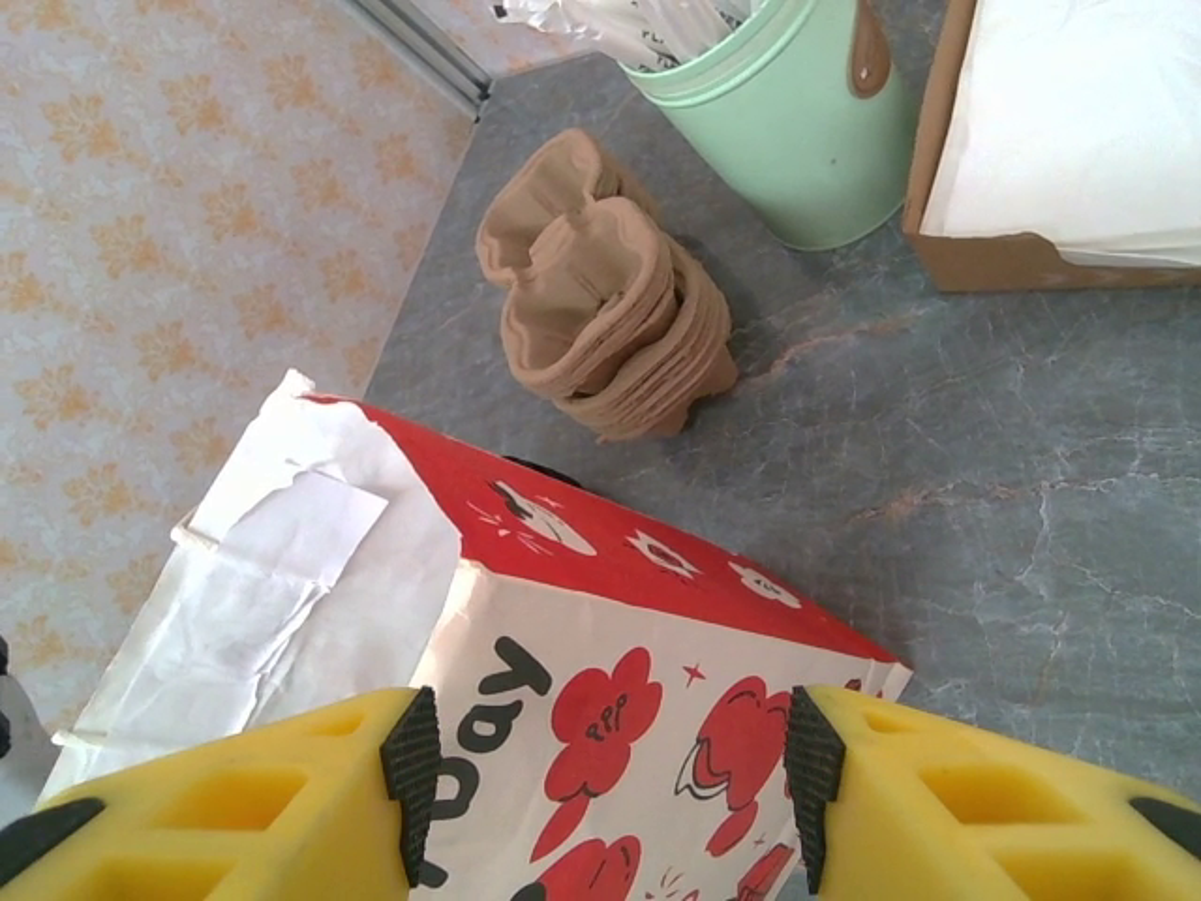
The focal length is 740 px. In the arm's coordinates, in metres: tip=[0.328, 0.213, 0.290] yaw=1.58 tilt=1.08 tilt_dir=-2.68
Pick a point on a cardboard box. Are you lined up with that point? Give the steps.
Cardboard box: at (1010, 261)
Where the gripper would land, going straight down: (1053, 780)
Offset right in the picture ≈ 0.041 m (as if seen from straight overhead; perspective puts the point's pixel left of the landing spot)
Offset up in the picture ≈ 0.210 m
Picture right, in the arm's axes = (cos(yaw), sin(yaw)) = (cos(1.58), sin(1.58)) = (-0.009, 1.000)
Picture up, in the arm's axes = (-sin(yaw), cos(yaw)) = (-1.000, -0.009)
Move = offset right × picture right + offset up × picture up = 0.041 × (-0.009, 1.000) + 0.210 × (-1.000, -0.009) = (-0.210, 0.039) m
Goal = tip + move = (0.328, 0.213) + (-0.210, 0.039) = (0.118, 0.252) m
Distance to move = √((-0.210)² + 0.039²) = 0.214 m
Lined up (within 0.02 m)? 0.214 ≥ 0.02, so no
